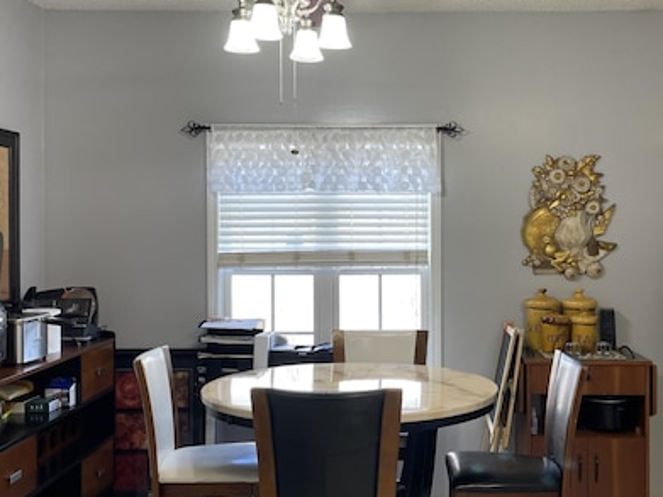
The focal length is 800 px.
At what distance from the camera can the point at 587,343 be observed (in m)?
3.92

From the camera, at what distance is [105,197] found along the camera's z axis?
4.39 m

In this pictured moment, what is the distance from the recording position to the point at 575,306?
398 cm

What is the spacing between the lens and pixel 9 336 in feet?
10.9

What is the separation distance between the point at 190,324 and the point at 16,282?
89 centimetres

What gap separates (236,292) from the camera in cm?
439

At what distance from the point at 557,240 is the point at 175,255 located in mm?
2048

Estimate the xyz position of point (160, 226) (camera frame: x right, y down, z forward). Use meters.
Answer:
(-0.92, -0.12, 4.37)

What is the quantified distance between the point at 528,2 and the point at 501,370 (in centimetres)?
187

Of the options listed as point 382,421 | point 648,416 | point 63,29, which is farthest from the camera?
point 63,29

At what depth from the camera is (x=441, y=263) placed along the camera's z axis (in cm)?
424

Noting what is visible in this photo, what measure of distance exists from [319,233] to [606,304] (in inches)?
62.3

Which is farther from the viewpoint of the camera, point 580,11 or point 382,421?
point 580,11

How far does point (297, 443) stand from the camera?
8.02 feet

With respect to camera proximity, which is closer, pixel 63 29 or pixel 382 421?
pixel 382 421

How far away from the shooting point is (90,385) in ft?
12.8

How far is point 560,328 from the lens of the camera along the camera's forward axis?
12.9ft

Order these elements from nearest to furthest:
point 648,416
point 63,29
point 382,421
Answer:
point 382,421
point 648,416
point 63,29

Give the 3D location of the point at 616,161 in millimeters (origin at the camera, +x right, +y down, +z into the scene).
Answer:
(1522, -463, 4143)

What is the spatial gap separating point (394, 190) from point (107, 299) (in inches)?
64.9

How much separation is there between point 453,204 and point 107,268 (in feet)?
6.20

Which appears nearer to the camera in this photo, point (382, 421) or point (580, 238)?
point (382, 421)

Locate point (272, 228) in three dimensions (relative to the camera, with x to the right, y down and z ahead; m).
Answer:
(-0.32, -0.11, 4.34)
